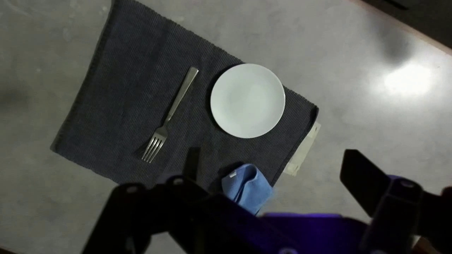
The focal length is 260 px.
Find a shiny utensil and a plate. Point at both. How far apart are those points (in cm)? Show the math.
Shiny utensil: at (160, 134), depth ≈ 49.8 cm
Plate: at (248, 95), depth ≈ 49.0 cm
Offset across the image ≈ 18.4 cm
Depth offset = 49.8 − 49.0 = 0.8 cm
Total distance = √(offset across the image² + depth offset²) = √(18.4² + 0.8²) = 18.4 cm
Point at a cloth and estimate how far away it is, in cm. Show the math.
Pixel: (148, 50)
Opposite edges: (87, 73), (283, 168)
Size in the image = √((283 − 87)² + (168 − 73)²) = 218 px
Actual size ≈ 42.2 cm
Distance from the camera = focal length × actual size / size in the image = 260 × 42.2 / 218 = 50.3 cm
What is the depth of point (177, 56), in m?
0.48
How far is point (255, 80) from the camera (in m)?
0.48
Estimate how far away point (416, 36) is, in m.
0.49
